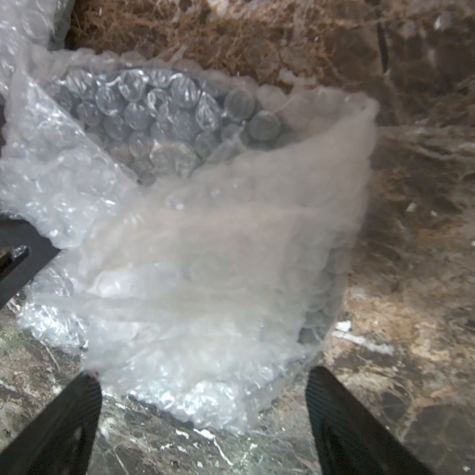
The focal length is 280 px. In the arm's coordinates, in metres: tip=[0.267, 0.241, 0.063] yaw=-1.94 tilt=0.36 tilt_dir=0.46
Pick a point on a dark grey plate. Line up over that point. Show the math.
Dark grey plate: at (151, 121)
Going straight down, the gripper lands at: (232, 305)
Error right in the picture ≈ -0.024 m
Error up in the picture ≈ 0.082 m
Picture right, in the arm's axes = (cos(yaw), sin(yaw)) = (cos(-1.94), sin(-1.94)) = (-0.361, -0.933)
Picture up, in the arm's axes = (-sin(yaw), cos(yaw)) = (0.933, -0.361)
Move = error right * picture right + error up * picture up = -0.024 * (-0.361, -0.933) + 0.082 * (0.933, -0.361) = (0.085, -0.007) m
New position = tip + move = (0.267, 0.241) + (0.085, -0.007) = (0.352, 0.234) m
Distance to move = sqrt(0.085^2 + (-0.007)^2) = 0.085 m
Lined up already (within 0.02 m)? 0.085 >= 0.02, so no
